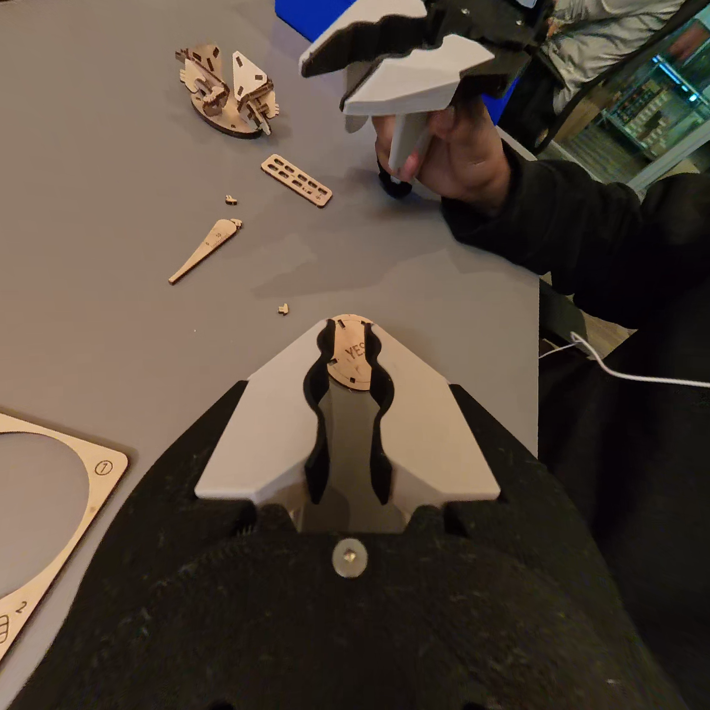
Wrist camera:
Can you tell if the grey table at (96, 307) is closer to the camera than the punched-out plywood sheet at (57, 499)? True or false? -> False.
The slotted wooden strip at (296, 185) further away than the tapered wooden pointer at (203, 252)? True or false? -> True.
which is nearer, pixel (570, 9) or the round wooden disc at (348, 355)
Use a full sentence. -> In the depth comparison of pixel (570, 9) and the round wooden disc at (348, 355), the closer one is the round wooden disc at (348, 355).
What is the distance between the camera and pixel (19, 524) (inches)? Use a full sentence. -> The range from the camera to pixel (19, 524) is 4.0 in.
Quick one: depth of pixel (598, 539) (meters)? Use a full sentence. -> Along the camera's viewing axis, pixel (598, 539) is 0.190 m out.
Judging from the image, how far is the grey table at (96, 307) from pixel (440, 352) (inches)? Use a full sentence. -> Going straight from the grey table at (96, 307) to pixel (440, 352) covers 8.0 in.
